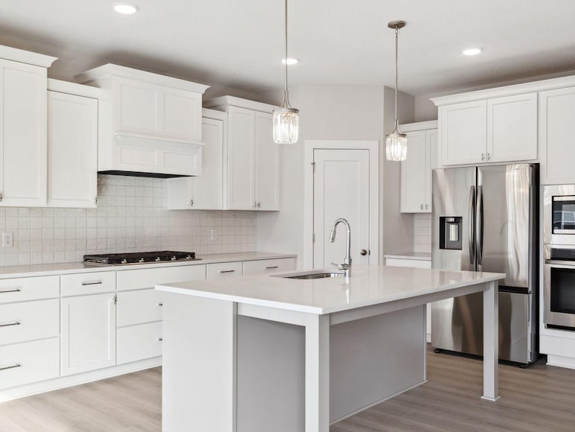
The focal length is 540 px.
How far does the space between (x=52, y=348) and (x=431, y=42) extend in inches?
142

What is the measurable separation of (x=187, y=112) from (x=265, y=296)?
2695 mm

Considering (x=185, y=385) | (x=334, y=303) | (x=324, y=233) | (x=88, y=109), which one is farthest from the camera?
(x=324, y=233)

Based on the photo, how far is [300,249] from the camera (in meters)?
5.65

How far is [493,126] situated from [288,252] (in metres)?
2.34

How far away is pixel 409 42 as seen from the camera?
4263mm

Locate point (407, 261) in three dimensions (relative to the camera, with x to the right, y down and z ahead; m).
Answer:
(1.19, 0.45, 5.40)

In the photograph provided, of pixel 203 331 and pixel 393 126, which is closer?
pixel 203 331

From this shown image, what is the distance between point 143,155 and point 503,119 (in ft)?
10.3

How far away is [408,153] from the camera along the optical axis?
18.9ft

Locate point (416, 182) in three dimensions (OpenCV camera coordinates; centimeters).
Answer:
(136, -35, 571)

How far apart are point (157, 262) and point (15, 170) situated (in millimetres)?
1278

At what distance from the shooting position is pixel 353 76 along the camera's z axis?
5.26m

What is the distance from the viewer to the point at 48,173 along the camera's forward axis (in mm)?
4036

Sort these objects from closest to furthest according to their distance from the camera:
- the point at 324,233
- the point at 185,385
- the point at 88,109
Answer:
the point at 185,385, the point at 88,109, the point at 324,233

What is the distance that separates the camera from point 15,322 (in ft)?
11.8

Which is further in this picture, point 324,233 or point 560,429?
point 324,233

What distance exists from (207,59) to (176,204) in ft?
4.42

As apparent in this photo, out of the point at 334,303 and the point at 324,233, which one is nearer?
the point at 334,303

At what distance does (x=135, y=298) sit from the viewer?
4.27 meters

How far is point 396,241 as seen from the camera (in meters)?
5.77

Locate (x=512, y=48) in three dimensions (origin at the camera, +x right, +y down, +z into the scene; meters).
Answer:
(1.83, -1.36, 4.43)

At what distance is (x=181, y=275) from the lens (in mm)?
4591
